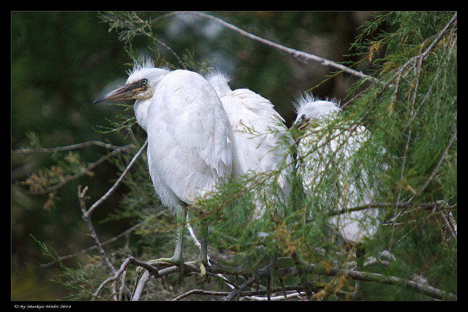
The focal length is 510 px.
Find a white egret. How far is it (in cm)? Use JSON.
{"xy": [180, 139], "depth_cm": 78.1}
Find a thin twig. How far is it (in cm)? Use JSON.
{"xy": [277, 45], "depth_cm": 104.0}
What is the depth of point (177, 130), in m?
0.786
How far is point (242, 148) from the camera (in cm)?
81.3
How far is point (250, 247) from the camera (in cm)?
62.7
